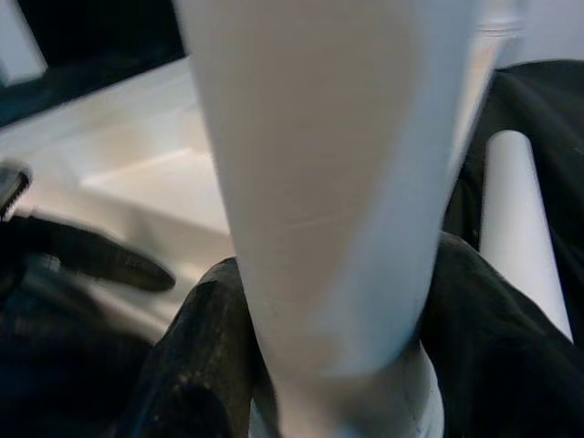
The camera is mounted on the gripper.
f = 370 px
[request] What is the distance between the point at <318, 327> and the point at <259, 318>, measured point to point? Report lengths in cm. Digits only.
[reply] 1.1
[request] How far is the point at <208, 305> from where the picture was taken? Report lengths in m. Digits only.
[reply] 0.065
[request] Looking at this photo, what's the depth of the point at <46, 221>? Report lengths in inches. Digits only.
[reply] 6.4
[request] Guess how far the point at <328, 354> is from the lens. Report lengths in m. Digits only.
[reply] 0.063
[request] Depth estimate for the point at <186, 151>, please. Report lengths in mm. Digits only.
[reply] 349
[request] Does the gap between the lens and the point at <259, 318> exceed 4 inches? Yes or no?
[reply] No.
